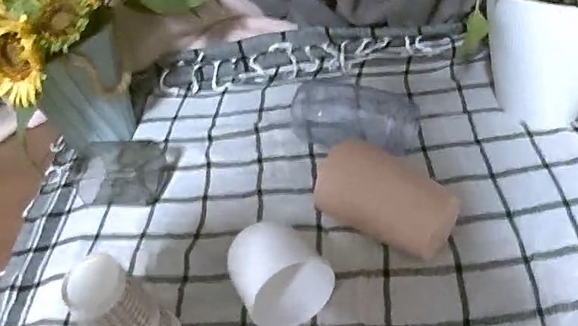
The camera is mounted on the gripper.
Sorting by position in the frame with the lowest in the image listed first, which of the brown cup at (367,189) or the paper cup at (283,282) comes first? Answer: The paper cup.
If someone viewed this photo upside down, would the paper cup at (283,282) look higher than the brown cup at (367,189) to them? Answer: Yes.
